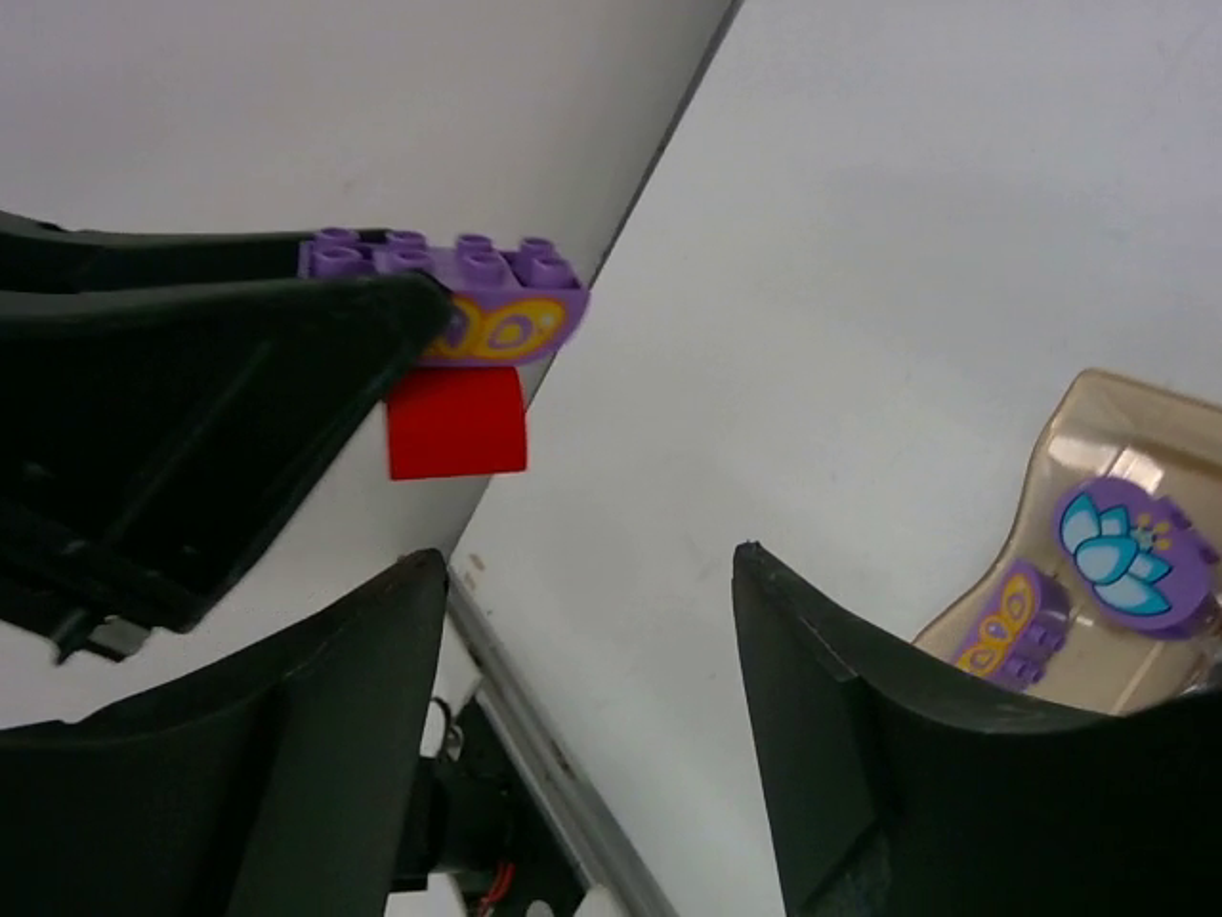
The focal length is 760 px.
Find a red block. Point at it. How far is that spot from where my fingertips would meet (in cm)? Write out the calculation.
Where the fingertips would meet: at (588, 561), depth ≈ 14.9 cm
Red block: at (455, 421), depth ≈ 17.2 cm
Forward = object depth − fingertip depth = 17.2 − 14.9 = 2.3 cm
Right of the fingertips ≈ -3.1 cm
Down from the fingertips ≈ -2.9 cm
Distance = √(forward² + right² + down²) = √(2.3² + (-3.1)² + (-2.9)²) = 4.8 cm
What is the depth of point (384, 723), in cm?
11.0
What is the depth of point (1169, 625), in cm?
26.7
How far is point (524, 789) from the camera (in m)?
0.540
